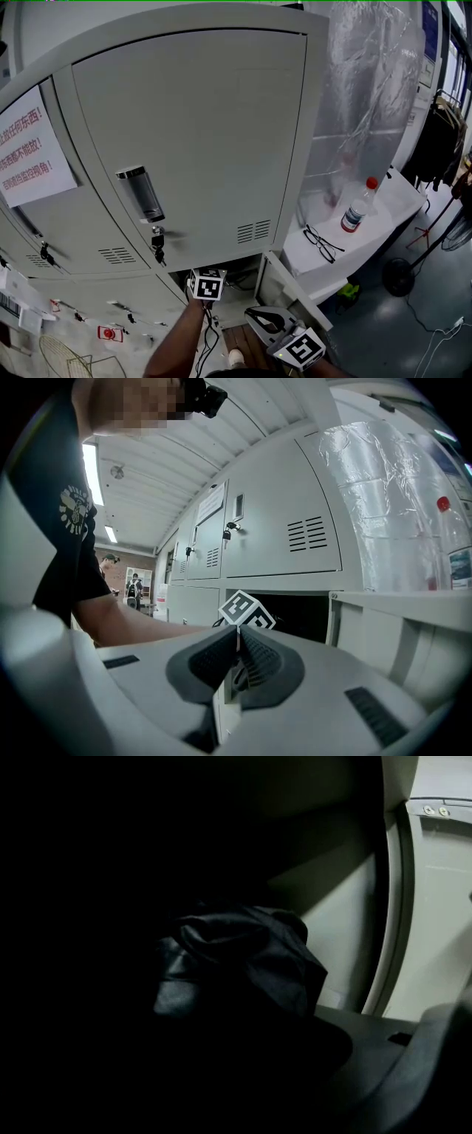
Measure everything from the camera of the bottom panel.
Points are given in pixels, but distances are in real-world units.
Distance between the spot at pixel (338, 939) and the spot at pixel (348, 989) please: Approximately 5.9 centimetres.
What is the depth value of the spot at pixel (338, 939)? Approximately 16.8 centimetres.
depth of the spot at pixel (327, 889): Close to 16.8 centimetres.
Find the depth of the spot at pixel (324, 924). Approximately 17.9 centimetres.
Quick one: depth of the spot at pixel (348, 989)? Somewhere near 16.2 centimetres.
